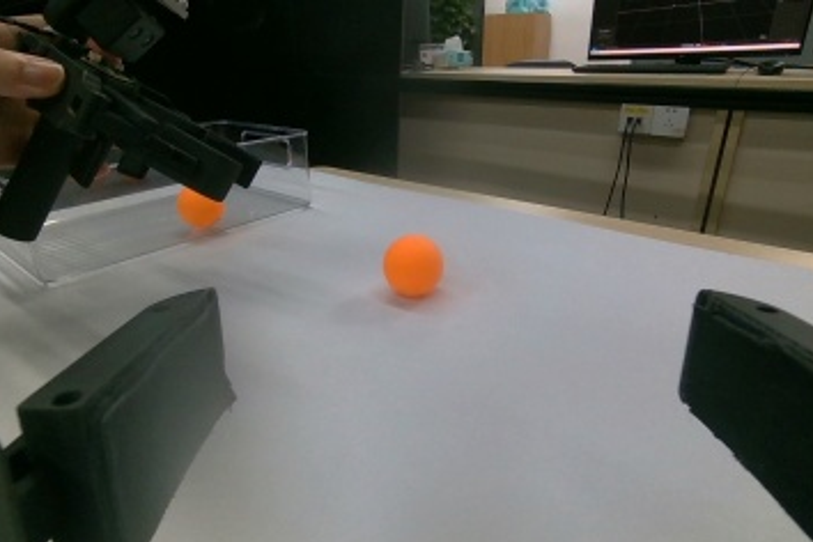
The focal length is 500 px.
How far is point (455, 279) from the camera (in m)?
0.36
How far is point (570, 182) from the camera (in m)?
1.59
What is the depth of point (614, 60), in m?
1.69
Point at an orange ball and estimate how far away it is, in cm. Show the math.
Location: (414, 258)
Edges: (413, 235), (413, 297)
Apparent size = 297 − 235 = 62 px
Real size ≈ 4.0 cm
Depth = focal length × real size / apparent size = 500 × 4.0 / 62 = 32.3 cm
